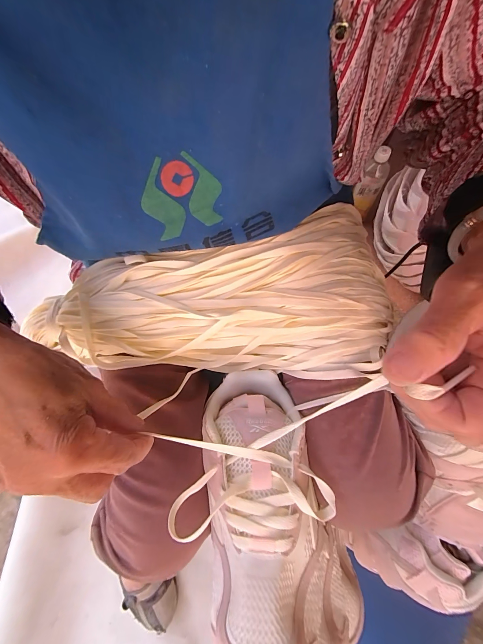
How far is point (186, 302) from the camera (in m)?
0.259
